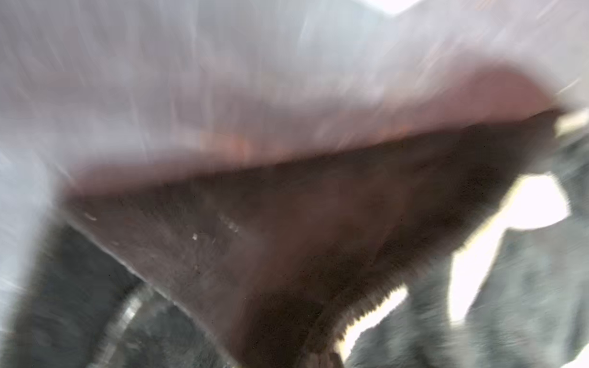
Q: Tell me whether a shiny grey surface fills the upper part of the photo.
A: Yes, a shiny grey surface fills the upper part.
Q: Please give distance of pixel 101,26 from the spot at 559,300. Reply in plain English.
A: About 12.8in, straight-line.
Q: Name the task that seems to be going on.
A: Possibly handling cloth-like material, but it's unclear
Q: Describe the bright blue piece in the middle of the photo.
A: The piece in the middle is dark brown, not bright blue.
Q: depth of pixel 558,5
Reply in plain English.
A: 8.4in, roughly.
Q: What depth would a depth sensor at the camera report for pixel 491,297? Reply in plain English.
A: That's 7.8in.
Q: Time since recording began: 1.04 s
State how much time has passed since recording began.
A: 1.04 s
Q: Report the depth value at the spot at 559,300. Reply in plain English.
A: It's 8.8in away.
